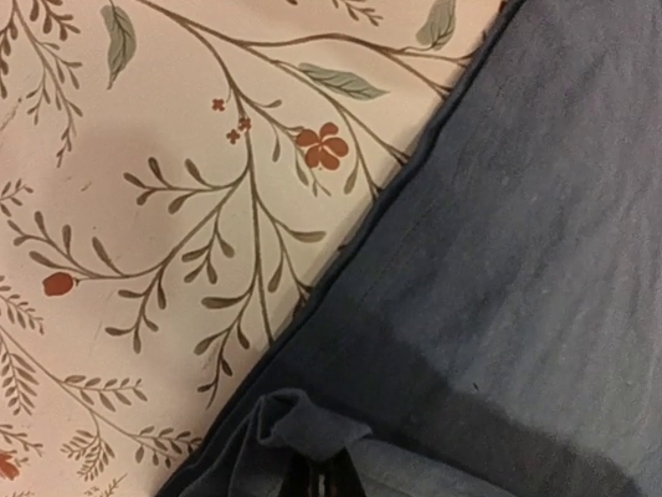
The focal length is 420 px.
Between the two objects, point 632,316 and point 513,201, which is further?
point 632,316

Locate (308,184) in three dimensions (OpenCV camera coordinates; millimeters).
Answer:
(-7, -20, 131)

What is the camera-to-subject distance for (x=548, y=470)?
0.183m

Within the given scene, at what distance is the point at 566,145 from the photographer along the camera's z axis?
0.158 metres

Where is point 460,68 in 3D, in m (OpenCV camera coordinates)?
(0.047, -0.065, 0.139)

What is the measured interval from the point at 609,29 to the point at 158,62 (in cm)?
20.3

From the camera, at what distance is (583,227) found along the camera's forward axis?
0.543ft

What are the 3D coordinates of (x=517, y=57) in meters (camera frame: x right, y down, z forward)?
(0.074, -0.075, 0.146)

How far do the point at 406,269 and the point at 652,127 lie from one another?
16.6 cm

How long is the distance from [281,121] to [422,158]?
4.9 cm

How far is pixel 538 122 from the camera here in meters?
0.152

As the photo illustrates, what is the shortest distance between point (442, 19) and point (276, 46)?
2.47 inches

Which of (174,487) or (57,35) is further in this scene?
(174,487)

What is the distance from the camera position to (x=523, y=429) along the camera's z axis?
0.172m

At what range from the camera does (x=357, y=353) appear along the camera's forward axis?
5.60 inches

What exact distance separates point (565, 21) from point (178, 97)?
16.5 centimetres

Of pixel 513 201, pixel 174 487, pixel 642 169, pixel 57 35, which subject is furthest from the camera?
pixel 642 169

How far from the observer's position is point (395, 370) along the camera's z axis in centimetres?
14.7

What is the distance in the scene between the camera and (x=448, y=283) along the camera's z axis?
5.86 inches

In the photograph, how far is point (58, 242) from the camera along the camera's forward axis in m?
0.112

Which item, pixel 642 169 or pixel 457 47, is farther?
pixel 642 169

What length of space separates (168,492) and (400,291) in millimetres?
113

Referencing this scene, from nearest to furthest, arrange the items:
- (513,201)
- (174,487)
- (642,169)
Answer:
(174,487) < (513,201) < (642,169)
